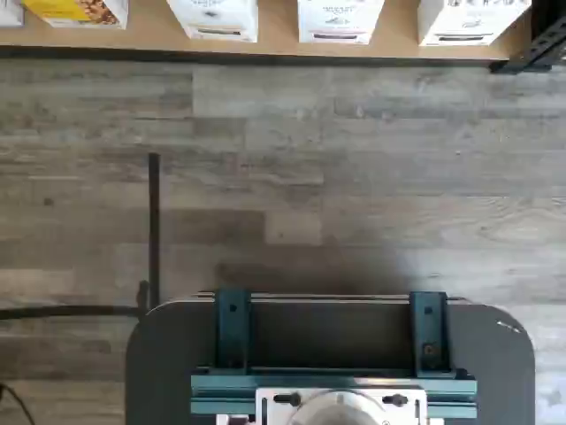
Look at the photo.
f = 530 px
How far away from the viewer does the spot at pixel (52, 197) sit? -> roughly 39.4in
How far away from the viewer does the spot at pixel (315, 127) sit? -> roughly 39.0in
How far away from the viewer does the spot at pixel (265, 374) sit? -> roughly 24.3in
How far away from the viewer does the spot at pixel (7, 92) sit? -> roughly 39.6in
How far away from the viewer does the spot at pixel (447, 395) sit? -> roughly 24.1in
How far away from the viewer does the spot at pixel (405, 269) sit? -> roughly 38.6in
